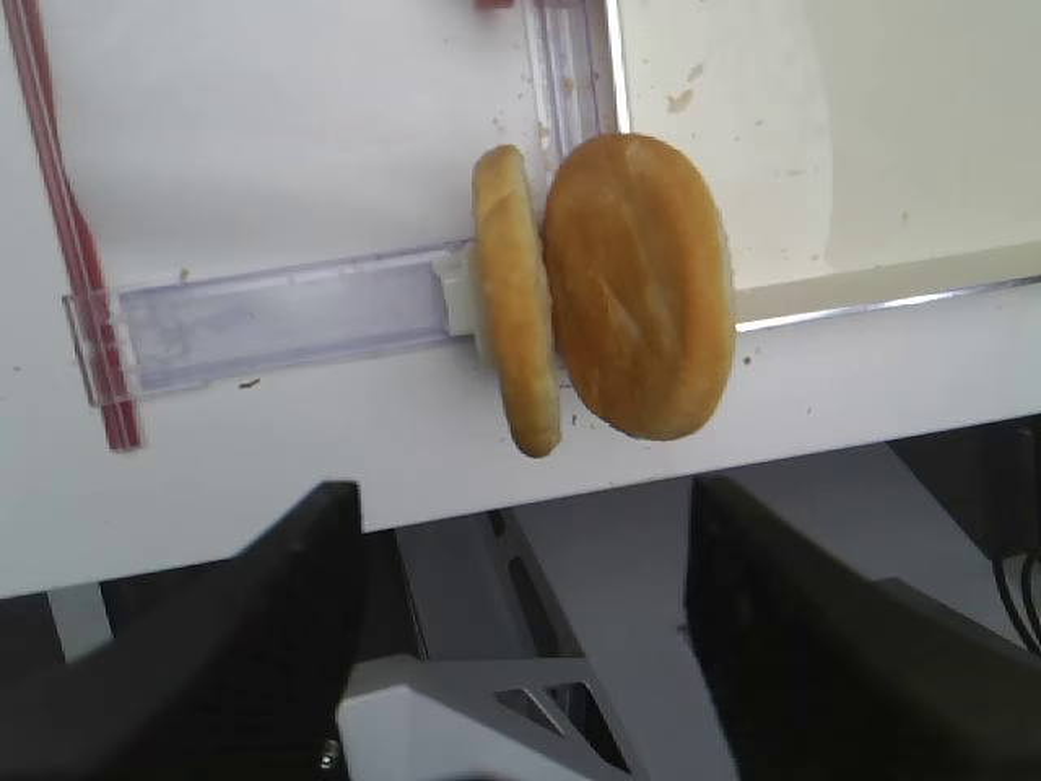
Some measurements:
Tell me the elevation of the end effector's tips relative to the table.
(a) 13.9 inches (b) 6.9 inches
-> b
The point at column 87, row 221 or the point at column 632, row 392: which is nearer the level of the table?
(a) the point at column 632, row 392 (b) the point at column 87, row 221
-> b
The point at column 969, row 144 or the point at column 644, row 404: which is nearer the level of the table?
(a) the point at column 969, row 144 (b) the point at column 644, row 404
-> a
